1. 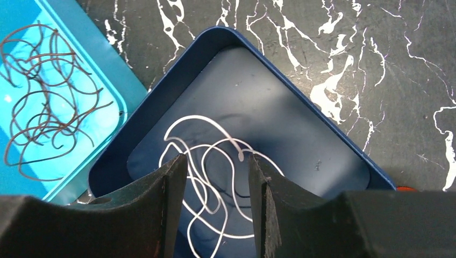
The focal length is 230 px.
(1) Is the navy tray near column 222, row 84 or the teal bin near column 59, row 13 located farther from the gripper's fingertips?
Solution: The teal bin
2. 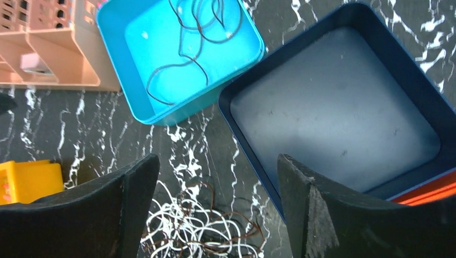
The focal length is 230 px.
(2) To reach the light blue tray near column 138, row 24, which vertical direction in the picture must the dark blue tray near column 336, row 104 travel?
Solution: Up
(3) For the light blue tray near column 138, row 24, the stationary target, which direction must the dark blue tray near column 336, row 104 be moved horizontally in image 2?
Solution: Left
